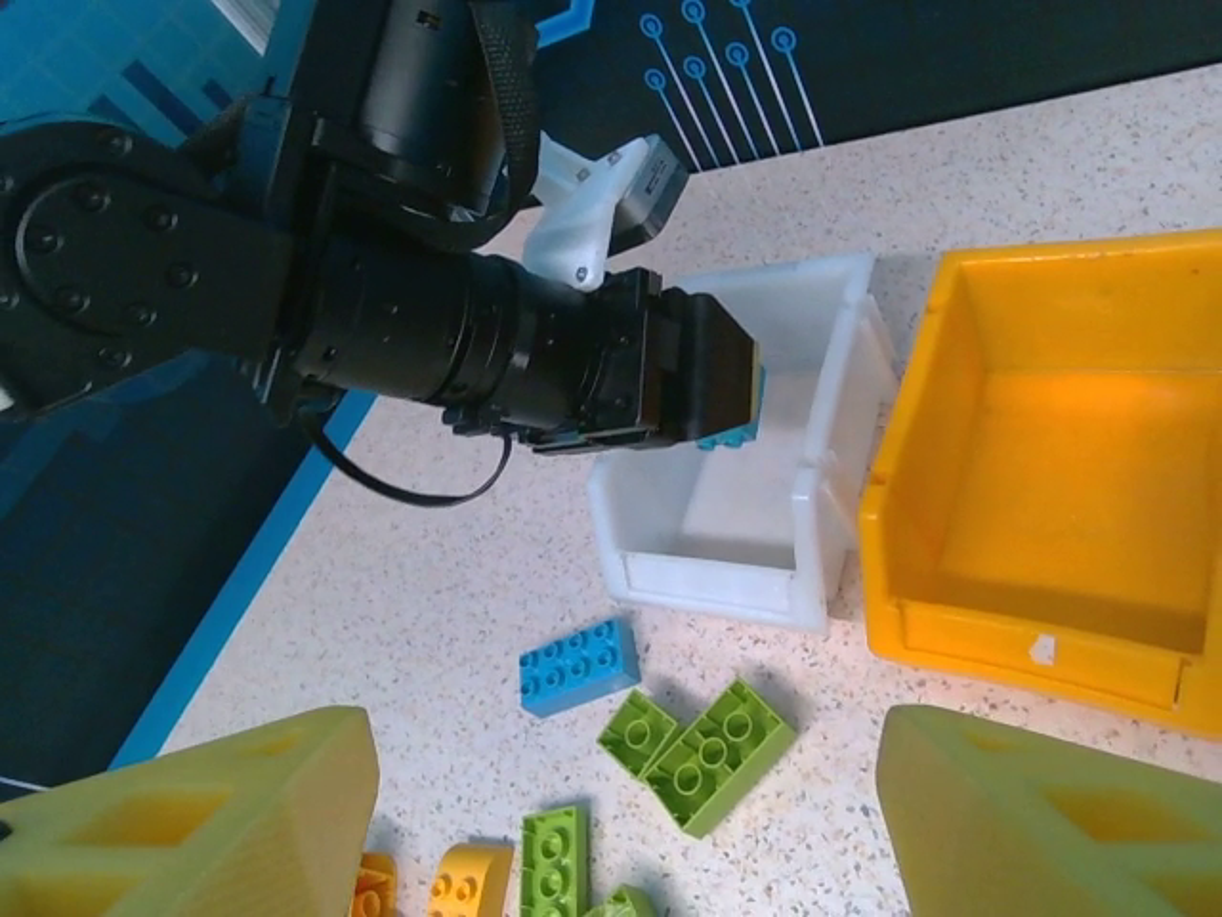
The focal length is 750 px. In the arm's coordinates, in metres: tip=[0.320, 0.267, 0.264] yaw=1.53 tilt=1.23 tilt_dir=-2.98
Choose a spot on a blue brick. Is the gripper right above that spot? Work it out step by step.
Blue brick: pixel (583, 667)
Spot straight below the gripper: below the image
Offset right in the image ≈ -0.150 m
Offset up in the image ≈ 0.140 m
Image right, in the arm's axes = (cos(yaw), sin(yaw)) = (cos(1.53), sin(1.53)) = (0.041, 0.999)
Image up, in the arm's axes = (-sin(yaw), cos(yaw)) = (-0.999, 0.041)
Move = offset right · image right + offset up · image up = -0.150 · (0.041, 0.999) + 0.140 · (-0.999, 0.041) = (-0.146, -0.144) m
New position = tip + move = (0.320, 0.267) + (-0.146, -0.144) = (0.174, 0.123) m
Length of the move = √((-0.146)² + (-0.144)²) = 0.205 m
Lined up (within 0.02 m)? 0.205 ≥ 0.02, so no
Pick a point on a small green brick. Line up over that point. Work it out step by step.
Small green brick: pixel (732, 746)
Spot straight below the gripper: below the image
Offset right in the image ≈ -0.077 m
Offset up in the image ≈ 0.089 m
Image right, in the arm's axes = (cos(yaw), sin(yaw)) = (cos(1.53), sin(1.53)) = (0.041, 0.999)
Image up, in the arm's axes = (-sin(yaw), cos(yaw)) = (-0.999, 0.041)
Move = offset right · image right + offset up · image up = -0.077 · (0.041, 0.999) + 0.089 · (-0.999, 0.041) = (-0.092, -0.073) m
New position = tip + move = (0.320, 0.267) + (-0.092, -0.073) = (0.228, 0.194) m
Length of the move = √((-0.092)² + (-0.073)²) = 0.117 m
Lined up to begin with (within 0.02 m)? 0.117 ≥ 0.02, so no
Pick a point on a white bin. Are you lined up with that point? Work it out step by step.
White bin: pixel (736, 533)
Spot straight below the gripper: below the image
Offset right in the image ≈ -0.065 m
Offset up in the image ≈ 0.207 m
Image right, in the arm's axes = (cos(yaw), sin(yaw)) = (cos(1.53), sin(1.53)) = (0.041, 0.999)
Image up, in the arm's axes = (-sin(yaw), cos(yaw)) = (-0.999, 0.041)
Move = offset right · image right + offset up · image up = -0.065 · (0.041, 0.999) + 0.207 · (-0.999, 0.041) = (-0.209, -0.056) m
New position = tip + move = (0.320, 0.267) + (-0.209, -0.056) = (0.111, 0.211) m
Length of the move = √((-0.209)² + (-0.056)²) = 0.216 m
Lined up (within 0.02 m)? 0.216 ≥ 0.02, so no
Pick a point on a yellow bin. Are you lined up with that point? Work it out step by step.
Yellow bin: pixel (1041, 505)
Spot straight below the gripper: below the image
Offset right in the image ≈ 0.078 m
Offset up in the image ≈ 0.169 m
Image right, in the arm's axes = (cos(yaw), sin(yaw)) = (cos(1.53), sin(1.53)) = (0.041, 0.999)
Image up, in the arm's axes = (-sin(yaw), cos(yaw)) = (-0.999, 0.041)
Move = offset right · image right + offset up · image up = 0.078 · (0.041, 0.999) + 0.169 · (-0.999, 0.041) = (-0.166, 0.085) m
New position = tip + move = (0.320, 0.267) + (-0.166, 0.085) = (0.154, 0.352) m
Length of the move = √((-0.166)² + 0.085²) = 0.186 m
Lined up (within 0.02 m)? 0.186 ≥ 0.02, so no
